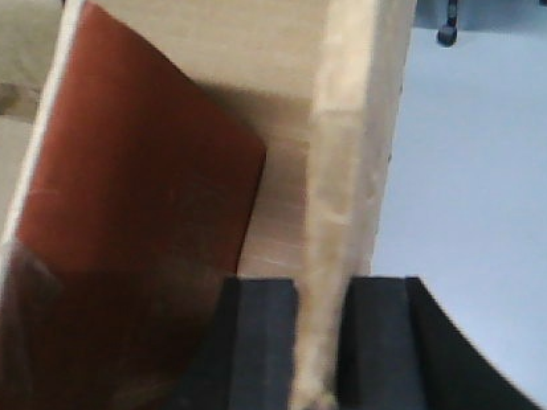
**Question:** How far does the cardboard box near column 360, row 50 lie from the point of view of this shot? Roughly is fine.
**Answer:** about 10 cm

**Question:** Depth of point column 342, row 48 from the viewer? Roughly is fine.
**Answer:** about 10 cm

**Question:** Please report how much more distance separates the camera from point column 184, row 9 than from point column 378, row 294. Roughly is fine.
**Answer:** about 20 cm

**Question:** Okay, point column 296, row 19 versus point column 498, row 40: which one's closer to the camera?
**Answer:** point column 296, row 19

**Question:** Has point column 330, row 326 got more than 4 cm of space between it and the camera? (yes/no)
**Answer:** yes

